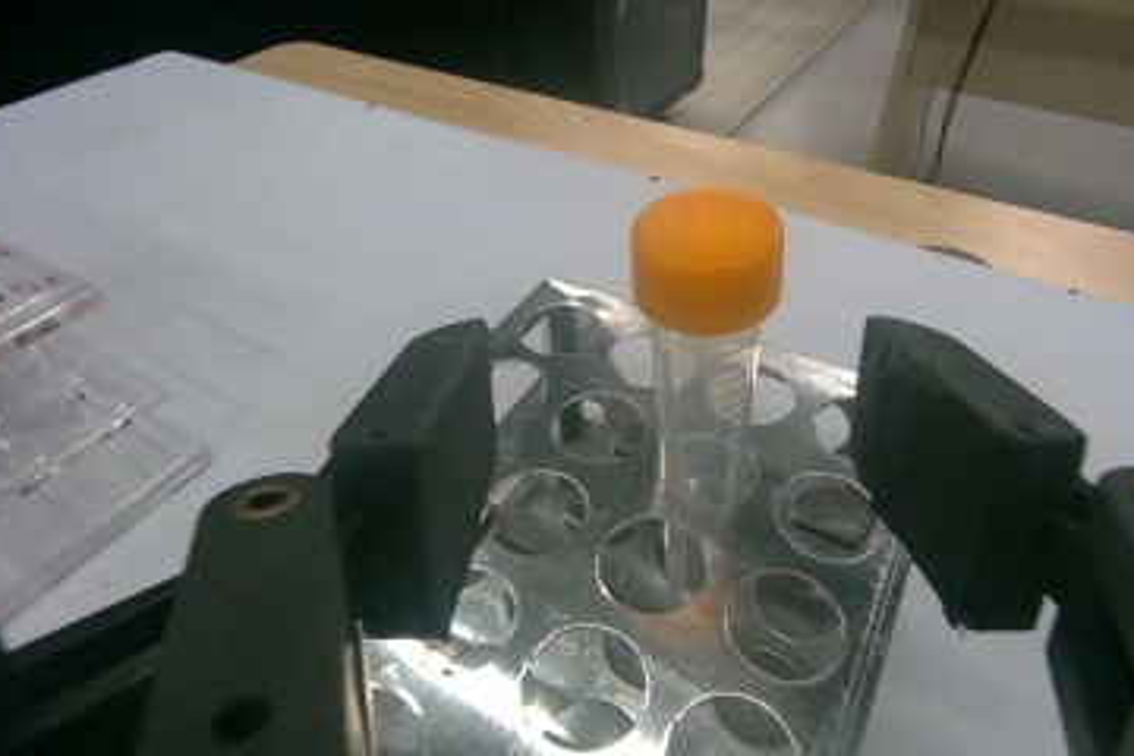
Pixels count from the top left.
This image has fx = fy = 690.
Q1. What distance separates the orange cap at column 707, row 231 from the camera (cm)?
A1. About 9 centimetres

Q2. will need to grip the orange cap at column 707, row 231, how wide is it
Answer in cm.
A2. About 2 centimetres

